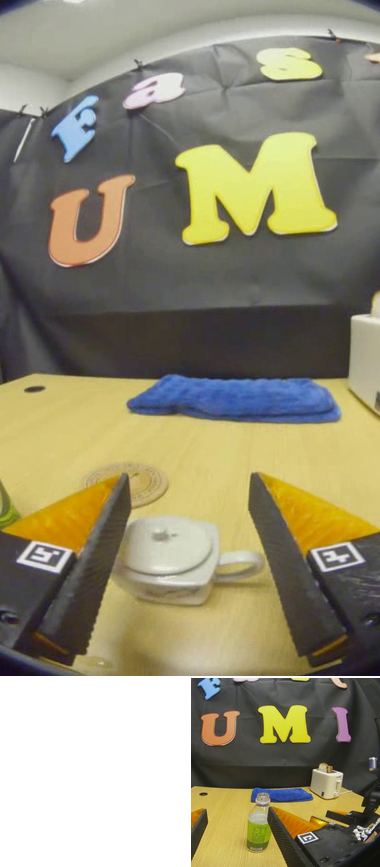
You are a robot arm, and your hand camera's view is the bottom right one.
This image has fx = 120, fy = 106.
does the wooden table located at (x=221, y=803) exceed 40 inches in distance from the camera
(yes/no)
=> No.
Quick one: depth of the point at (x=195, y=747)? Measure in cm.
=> About 58 centimeters.
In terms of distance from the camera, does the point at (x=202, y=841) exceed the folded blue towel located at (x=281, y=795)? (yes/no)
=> No.
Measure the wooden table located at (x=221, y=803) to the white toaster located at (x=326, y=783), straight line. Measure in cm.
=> About 52 centimeters.
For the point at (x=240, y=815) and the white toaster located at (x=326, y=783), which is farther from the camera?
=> The white toaster located at (x=326, y=783).
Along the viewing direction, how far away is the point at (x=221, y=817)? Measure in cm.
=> About 35 centimeters.
